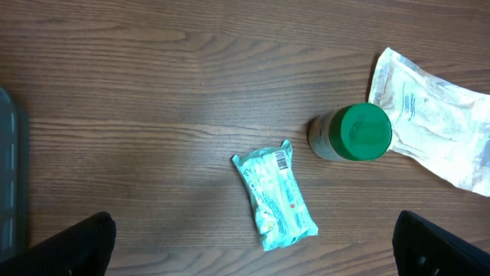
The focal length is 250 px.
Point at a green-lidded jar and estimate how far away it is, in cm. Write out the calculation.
Pixel: (349, 133)
Edges: (308, 131), (391, 131)
Span in the image = 391 - 308 = 83 px
Actual span ~ 9.7 cm
Depth = focal length * actual span / span in the image = 250 * 9.7 / 83 = 29.2 cm
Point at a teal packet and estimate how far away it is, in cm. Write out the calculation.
Pixel: (285, 222)
Edges: (260, 149), (291, 243)
Span in the image = sqrt((291 - 260)**2 + (243 - 149)**2) = 99 px
Actual span ~ 12.4 cm
Depth = focal length * actual span / span in the image = 250 * 12.4 / 99 = 31.3 cm
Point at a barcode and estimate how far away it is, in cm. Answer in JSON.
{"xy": [279, 154], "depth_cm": 32.1}
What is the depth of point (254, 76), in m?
0.344
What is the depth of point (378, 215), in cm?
36.6
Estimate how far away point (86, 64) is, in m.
0.304
